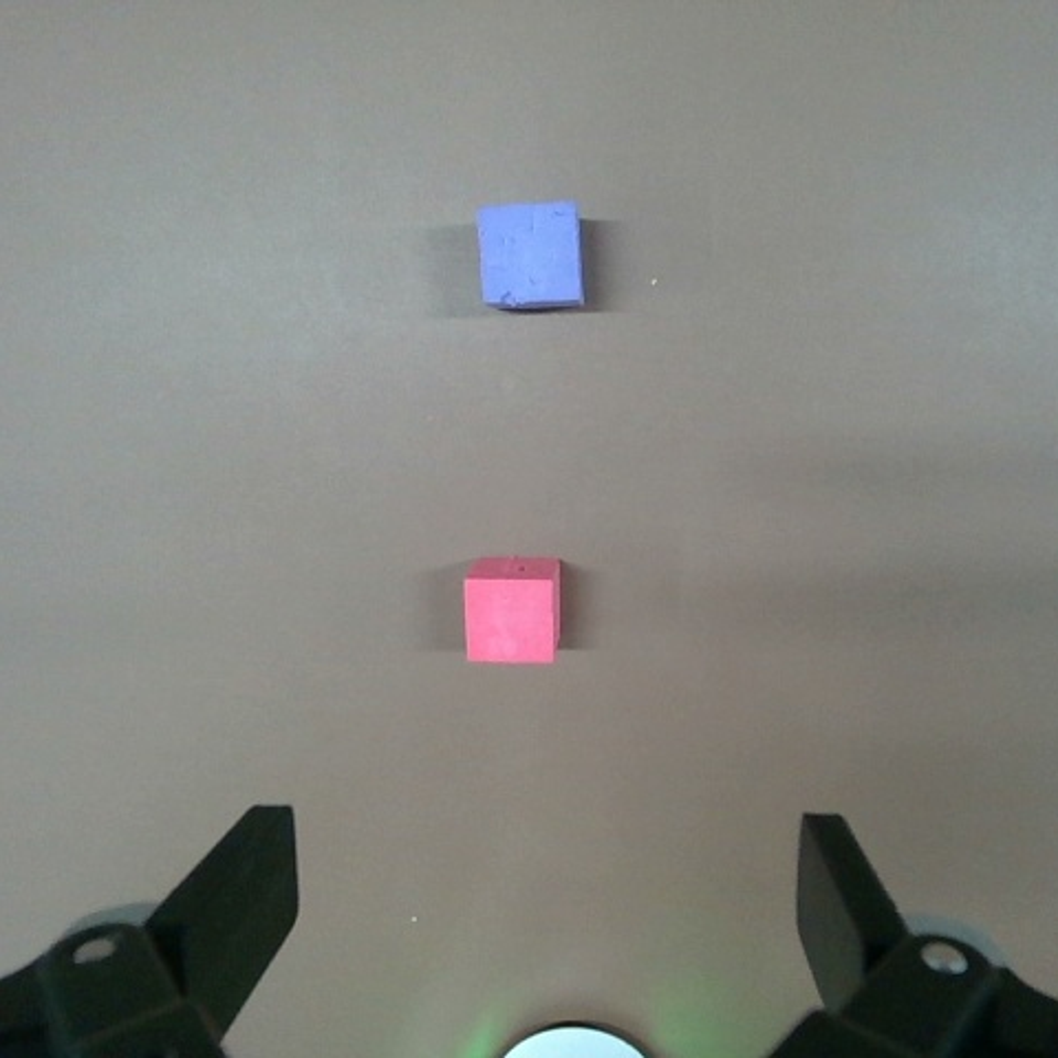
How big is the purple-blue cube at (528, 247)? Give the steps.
True size ≈ 6.4 cm
Endpoints: (526, 202), (533, 308)
Size in pixels = sqrt((533 - 526)^2 + (308 - 202)^2) = 106 px
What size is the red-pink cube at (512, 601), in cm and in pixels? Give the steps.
True size ≈ 7.3 cm
Endpoints: (512, 558), (512, 662)
Size in pixels = 662 - 558 = 104 px
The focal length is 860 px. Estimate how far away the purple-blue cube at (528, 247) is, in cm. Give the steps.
Distance = focal length * true size / size in pixels = 860 * 6.4 / 106 = 51.9 cm
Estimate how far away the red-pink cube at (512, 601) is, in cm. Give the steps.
Distance = focal length * true size / size in pixels = 860 * 7.3 / 104 = 60.4 cm
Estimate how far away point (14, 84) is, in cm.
57.0
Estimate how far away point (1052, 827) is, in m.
0.664
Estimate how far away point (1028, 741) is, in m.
0.650
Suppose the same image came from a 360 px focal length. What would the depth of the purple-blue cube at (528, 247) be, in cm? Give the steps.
Distance = focal length * true size / size in pixels = 360 * 6.4 / 106 = 21.7 cm
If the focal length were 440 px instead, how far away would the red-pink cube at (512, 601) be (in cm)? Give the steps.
Distance = focal length * true size / size in pixels = 440 * 7.3 / 104 = 30.9 cm
